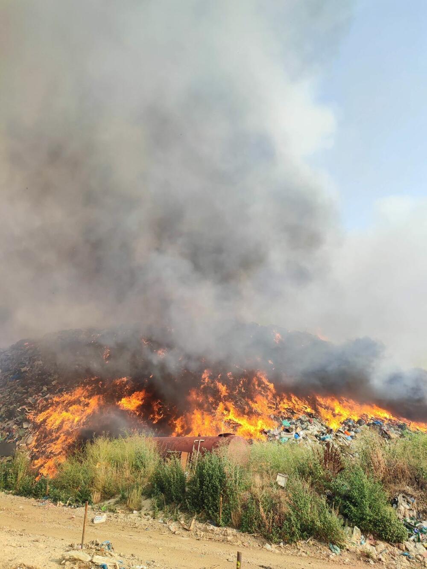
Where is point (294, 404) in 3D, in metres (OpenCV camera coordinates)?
(8.83, 13.15, 30.22)

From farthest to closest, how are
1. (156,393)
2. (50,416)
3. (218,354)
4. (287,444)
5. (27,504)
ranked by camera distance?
(218,354) > (156,393) > (50,416) > (287,444) > (27,504)

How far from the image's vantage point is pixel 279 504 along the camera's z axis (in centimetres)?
913

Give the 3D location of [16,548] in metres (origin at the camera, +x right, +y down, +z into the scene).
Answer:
(-4.49, 6.01, 6.29)

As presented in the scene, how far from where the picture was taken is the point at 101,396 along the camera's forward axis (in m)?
29.5

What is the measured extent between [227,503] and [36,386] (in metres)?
27.5

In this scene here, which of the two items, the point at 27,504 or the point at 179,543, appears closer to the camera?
the point at 179,543

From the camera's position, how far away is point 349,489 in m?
9.48

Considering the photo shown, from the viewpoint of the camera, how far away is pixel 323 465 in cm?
1099

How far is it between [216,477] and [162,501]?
273 cm

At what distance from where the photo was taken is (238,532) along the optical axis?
8.90 meters

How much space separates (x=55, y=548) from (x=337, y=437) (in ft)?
66.1

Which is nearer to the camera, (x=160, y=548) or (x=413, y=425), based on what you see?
(x=160, y=548)

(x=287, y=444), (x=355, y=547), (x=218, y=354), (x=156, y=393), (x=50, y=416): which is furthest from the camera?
(x=218, y=354)

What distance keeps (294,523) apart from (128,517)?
6295 millimetres

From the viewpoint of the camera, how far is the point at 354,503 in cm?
918

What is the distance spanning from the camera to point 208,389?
3206 cm

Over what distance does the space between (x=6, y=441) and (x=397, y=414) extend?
38899mm

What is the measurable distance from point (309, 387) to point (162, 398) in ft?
58.1

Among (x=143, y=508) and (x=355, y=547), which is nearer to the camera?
(x=355, y=547)

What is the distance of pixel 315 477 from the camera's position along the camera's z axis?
34.9 ft

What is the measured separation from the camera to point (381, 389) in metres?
35.3

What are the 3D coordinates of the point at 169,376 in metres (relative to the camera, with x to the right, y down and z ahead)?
(-5.38, 11.34, 34.03)
